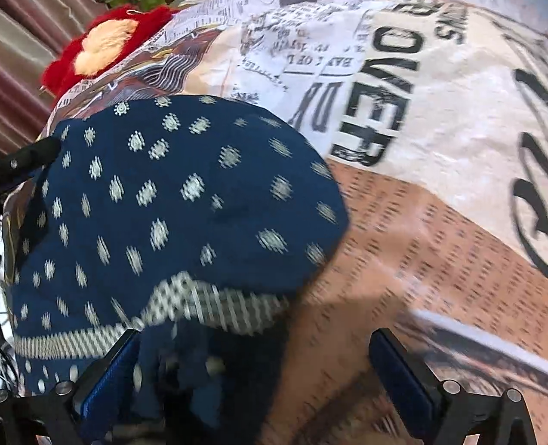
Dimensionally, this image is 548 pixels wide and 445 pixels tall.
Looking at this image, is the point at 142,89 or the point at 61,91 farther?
the point at 61,91

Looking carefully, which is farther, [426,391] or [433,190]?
[433,190]

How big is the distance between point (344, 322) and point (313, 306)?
18 millimetres

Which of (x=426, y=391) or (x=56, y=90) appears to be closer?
(x=426, y=391)

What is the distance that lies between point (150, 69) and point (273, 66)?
0.457 feet

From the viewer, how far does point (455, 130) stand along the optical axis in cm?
12.4

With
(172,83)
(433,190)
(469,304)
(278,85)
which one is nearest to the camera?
(469,304)

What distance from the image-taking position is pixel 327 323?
0.398 feet

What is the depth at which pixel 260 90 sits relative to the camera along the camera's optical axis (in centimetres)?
20.2

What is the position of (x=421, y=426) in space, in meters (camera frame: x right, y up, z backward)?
(0.047, -0.060, -0.053)

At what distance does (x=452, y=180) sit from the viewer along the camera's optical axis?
0.403ft

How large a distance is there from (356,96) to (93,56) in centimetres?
44.4

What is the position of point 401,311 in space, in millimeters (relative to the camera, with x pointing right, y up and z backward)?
(62, -41, -111)

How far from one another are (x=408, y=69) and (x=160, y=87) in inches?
8.73

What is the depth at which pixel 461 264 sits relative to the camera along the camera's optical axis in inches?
4.21

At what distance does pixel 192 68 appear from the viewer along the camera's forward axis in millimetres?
230

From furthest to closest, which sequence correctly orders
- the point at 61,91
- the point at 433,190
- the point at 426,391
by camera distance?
the point at 61,91
the point at 433,190
the point at 426,391

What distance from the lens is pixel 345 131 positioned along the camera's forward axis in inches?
6.35

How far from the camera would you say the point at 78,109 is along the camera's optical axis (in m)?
0.204

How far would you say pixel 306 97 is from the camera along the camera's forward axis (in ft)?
0.589

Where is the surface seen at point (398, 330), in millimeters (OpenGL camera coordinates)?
(61, -49, -108)

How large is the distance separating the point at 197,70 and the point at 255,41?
0.213ft

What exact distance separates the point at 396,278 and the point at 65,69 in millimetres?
579
